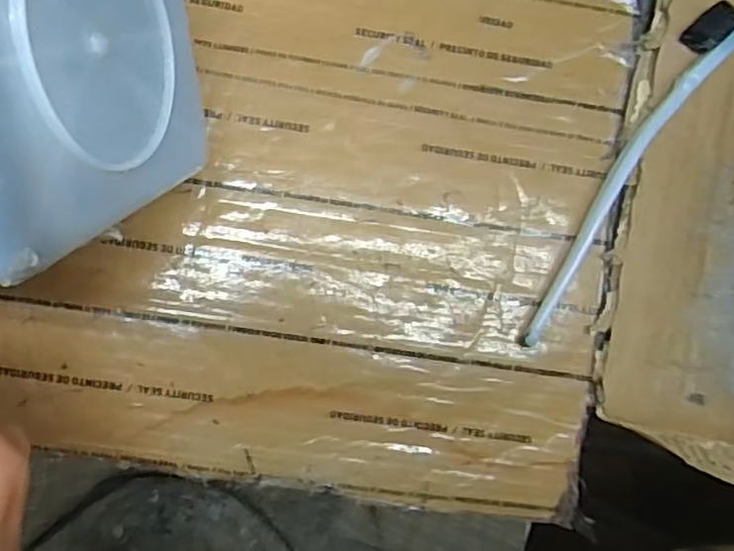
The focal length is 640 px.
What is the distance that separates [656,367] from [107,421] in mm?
238

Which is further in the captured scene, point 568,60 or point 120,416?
point 568,60

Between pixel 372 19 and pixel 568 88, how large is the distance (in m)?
0.093

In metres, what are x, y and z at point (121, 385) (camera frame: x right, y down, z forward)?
(-0.102, 0.046, 0.258)

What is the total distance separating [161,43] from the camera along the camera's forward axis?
0.615 ft

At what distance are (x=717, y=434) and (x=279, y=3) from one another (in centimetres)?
27.4

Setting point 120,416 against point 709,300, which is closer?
point 120,416

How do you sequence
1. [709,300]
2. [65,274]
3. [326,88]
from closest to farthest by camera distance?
[65,274] < [326,88] < [709,300]

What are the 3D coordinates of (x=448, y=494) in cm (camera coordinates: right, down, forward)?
(3.5, 9.5, 28.6)

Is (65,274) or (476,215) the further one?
(476,215)

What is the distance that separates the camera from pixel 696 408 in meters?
0.303

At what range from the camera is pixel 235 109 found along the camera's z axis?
0.890 feet

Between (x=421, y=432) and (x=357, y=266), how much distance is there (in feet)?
0.254

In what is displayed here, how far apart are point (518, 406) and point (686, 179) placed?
0.413 feet

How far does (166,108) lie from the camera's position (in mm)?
192

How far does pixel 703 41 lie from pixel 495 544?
29.4cm

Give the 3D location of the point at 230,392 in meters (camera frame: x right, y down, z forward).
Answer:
(-0.058, 0.050, 0.267)

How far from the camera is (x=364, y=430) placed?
0.278 m

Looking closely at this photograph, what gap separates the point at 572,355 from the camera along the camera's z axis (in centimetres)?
29.6

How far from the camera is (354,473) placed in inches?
10.94

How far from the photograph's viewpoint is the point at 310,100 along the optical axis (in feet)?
0.908

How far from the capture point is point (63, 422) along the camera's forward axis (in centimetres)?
25.3

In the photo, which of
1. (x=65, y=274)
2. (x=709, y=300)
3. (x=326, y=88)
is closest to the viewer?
(x=65, y=274)
